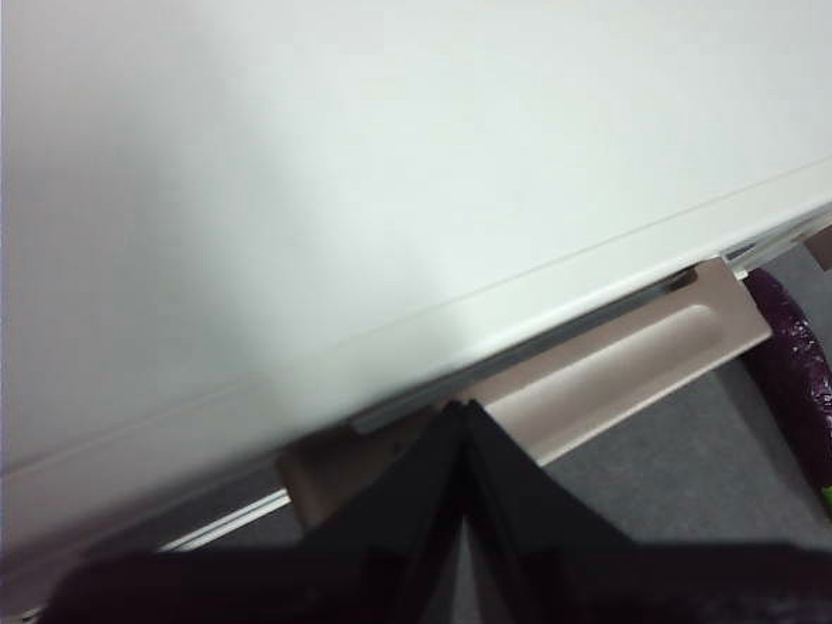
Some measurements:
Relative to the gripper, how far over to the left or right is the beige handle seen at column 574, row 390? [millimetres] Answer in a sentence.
The sideways correction needed to align the end effector with the beige handle seen at column 574, row 390 is 25 mm to the right.
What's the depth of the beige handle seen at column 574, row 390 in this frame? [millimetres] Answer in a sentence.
In camera coordinates, the beige handle seen at column 574, row 390 has a depth of 148 mm.
